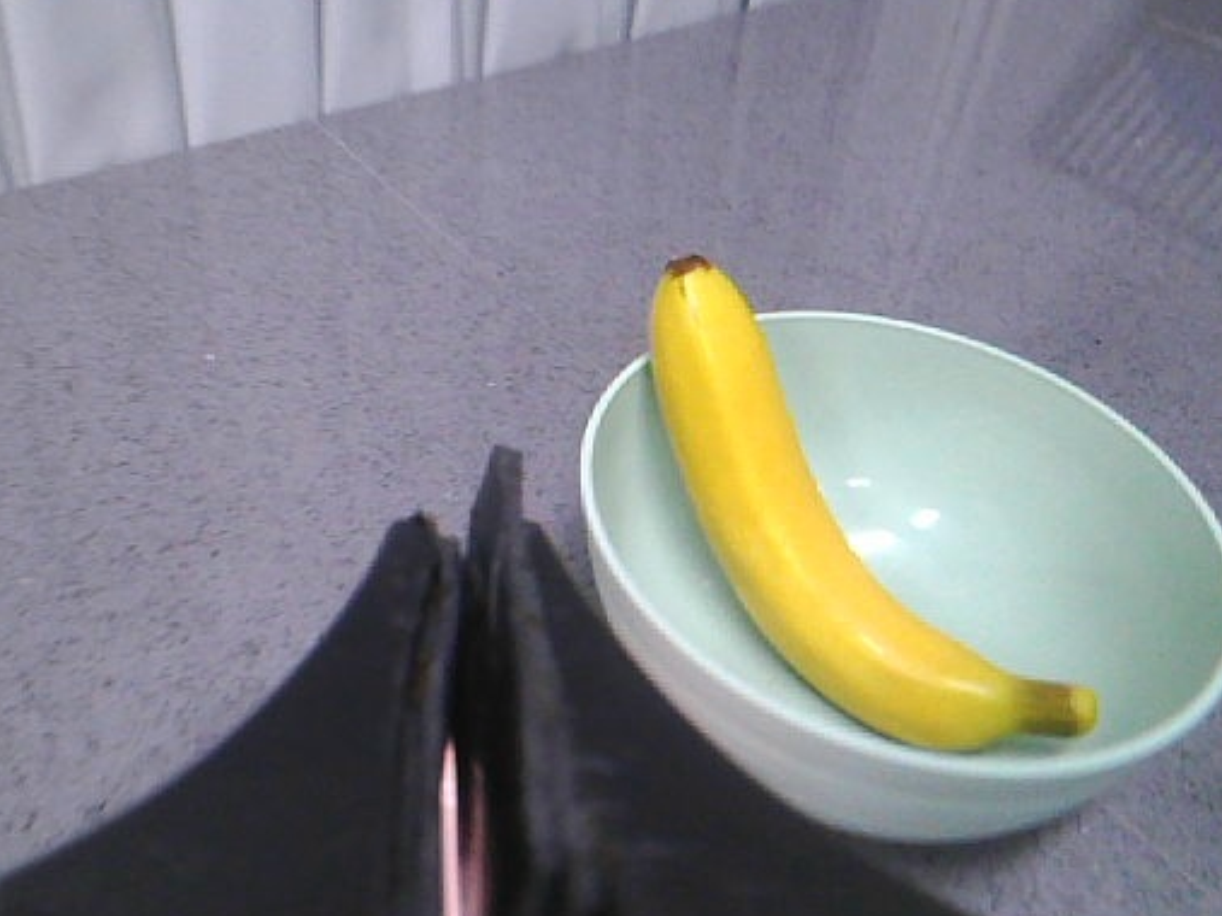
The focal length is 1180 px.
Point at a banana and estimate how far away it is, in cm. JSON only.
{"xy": [924, 690], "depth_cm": 36.2}
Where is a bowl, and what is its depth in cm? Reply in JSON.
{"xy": [994, 492], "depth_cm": 43.2}
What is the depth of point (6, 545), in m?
0.466
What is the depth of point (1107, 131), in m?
0.815
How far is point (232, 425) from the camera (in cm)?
53.0
